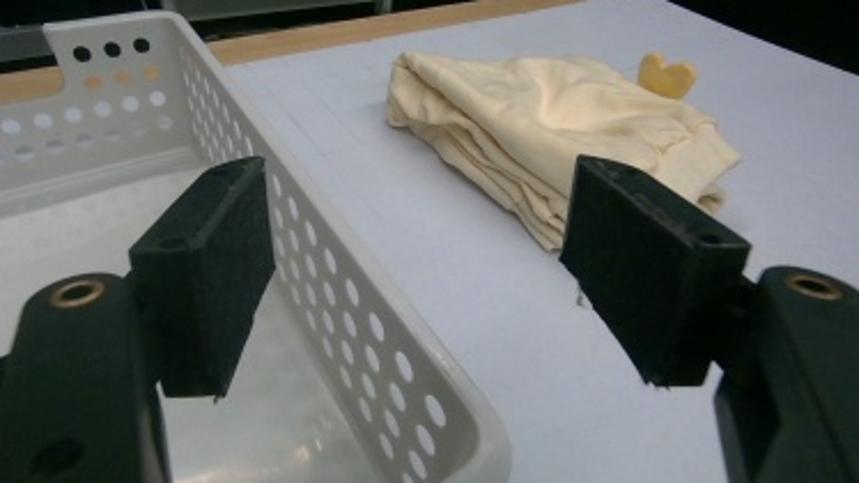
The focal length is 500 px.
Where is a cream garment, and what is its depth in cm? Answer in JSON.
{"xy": [511, 116], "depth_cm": 27.7}
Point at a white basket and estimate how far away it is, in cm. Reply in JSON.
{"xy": [44, 175], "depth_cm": 28.1}
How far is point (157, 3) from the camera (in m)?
1.46
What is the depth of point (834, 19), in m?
0.71
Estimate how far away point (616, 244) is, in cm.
9.4
